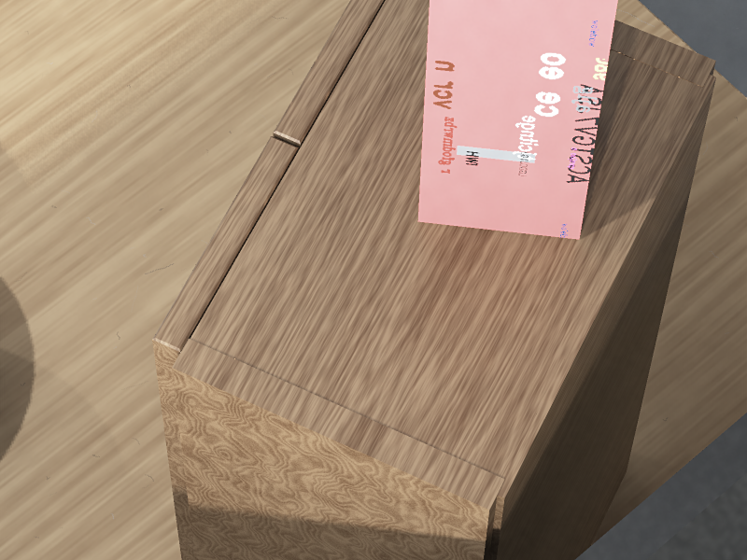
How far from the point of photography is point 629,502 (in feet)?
5.499

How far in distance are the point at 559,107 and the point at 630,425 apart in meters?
0.474

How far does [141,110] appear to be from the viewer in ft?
5.906

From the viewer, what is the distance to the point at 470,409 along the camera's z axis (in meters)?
1.204

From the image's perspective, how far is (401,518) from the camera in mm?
1236

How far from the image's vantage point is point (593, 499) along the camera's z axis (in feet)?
5.120

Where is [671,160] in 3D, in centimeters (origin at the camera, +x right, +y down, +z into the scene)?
(13.6, -5.5, 126.3)

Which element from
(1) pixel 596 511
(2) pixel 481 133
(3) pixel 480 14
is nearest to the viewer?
(3) pixel 480 14

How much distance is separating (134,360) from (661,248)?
1.513 ft

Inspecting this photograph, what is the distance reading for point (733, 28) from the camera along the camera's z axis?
2644 mm

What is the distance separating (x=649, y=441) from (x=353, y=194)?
0.496 meters

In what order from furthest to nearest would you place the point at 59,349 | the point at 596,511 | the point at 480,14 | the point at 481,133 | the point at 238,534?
the point at 59,349 > the point at 596,511 > the point at 238,534 > the point at 481,133 > the point at 480,14

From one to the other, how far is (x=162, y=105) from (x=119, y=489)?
271mm

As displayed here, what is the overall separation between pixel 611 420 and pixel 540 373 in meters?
0.268

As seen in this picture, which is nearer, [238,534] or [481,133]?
[481,133]

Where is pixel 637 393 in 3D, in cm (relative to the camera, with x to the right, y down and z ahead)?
(14.7, 6.3, 154.8)

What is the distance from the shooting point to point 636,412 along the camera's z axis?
1.588 m

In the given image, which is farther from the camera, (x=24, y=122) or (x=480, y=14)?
(x=24, y=122)

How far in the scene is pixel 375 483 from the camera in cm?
121.6

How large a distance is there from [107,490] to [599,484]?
31.0 centimetres

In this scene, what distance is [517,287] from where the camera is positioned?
4.043 feet

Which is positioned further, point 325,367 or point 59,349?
point 59,349

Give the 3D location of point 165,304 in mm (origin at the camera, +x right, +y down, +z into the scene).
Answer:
(-130, 15, 1735)
